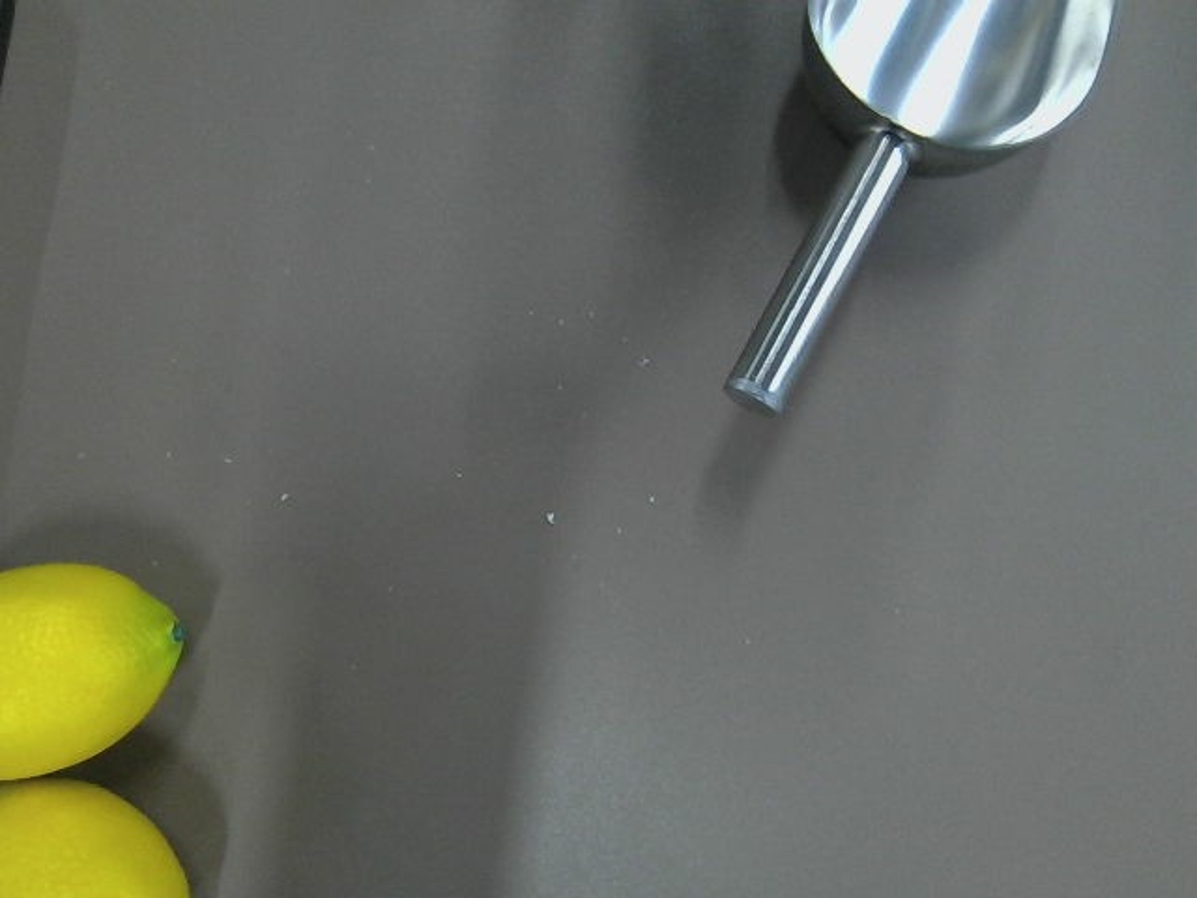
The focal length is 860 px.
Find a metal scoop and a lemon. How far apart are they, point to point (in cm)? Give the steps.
Metal scoop: pixel (941, 85), depth ≈ 28.4 cm
Lemon: pixel (88, 644), depth ≈ 27.0 cm
Difference across the image ≈ 32.7 cm
Depth difference = 28.4 - 27.0 = 1.4 cm
Distance = √(difference across the image² + depth difference²) = √(32.7² + 1.4²) = 32.7 cm
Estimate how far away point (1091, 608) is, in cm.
30.9
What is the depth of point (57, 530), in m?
0.319
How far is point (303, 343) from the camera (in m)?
0.317
